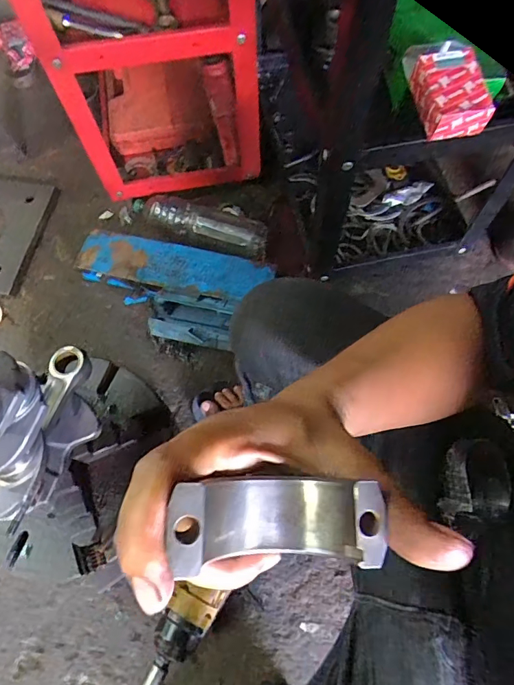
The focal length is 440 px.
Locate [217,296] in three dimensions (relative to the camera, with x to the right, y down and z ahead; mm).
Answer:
(-80, -94, 904)

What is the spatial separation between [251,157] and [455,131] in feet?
1.52

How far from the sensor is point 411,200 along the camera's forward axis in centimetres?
99.6

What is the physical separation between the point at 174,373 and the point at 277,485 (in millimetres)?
718

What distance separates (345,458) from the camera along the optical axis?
197mm

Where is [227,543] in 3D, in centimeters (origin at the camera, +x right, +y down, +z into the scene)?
(-1.2, 7.8, 17.3)

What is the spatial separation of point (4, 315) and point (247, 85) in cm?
67.6

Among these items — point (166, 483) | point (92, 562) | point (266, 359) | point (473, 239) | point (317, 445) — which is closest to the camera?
point (166, 483)

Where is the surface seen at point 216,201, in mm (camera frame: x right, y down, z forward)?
(-99, -347, 1092)

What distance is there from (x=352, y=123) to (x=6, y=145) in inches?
31.32

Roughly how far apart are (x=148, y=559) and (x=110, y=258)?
86.8cm

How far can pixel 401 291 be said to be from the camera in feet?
3.34

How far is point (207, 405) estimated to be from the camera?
2.776ft

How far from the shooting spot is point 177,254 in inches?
36.52

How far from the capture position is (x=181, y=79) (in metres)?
0.83

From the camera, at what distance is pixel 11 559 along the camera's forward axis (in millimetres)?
574

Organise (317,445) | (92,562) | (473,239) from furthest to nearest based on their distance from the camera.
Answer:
(473,239), (92,562), (317,445)

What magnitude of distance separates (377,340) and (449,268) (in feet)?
2.52

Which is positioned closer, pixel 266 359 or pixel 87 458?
pixel 266 359

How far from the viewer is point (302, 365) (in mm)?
390

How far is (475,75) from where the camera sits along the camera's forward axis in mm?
609

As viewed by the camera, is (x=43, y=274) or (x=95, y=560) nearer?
(x=95, y=560)

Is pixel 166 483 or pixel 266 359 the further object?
pixel 266 359
